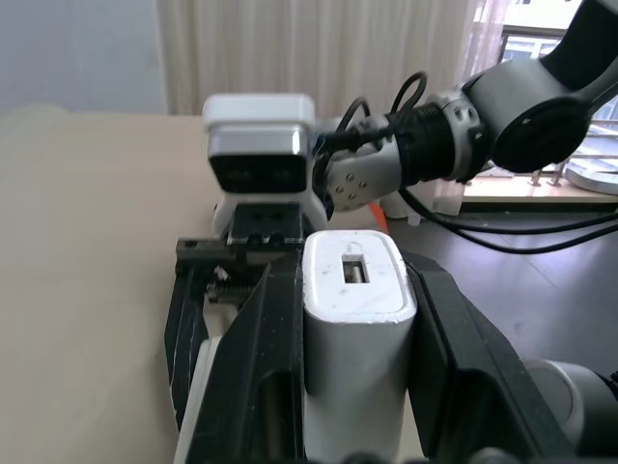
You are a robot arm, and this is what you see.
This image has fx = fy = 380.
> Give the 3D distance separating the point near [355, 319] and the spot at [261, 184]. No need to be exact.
Roughly 125 millimetres.
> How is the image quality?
The image is slightly soft, with bright daylight coming from the window at the upper right.
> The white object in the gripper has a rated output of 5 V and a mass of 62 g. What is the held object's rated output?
5 V
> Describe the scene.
A black gripper holds a white, rounded block-like object with a small rectangular slot in its top, above a pale beige surface. Behind it is a grey and black robot arm with loose black cables and a white-topped device at its end. Light curtains and a bright window are in the background.
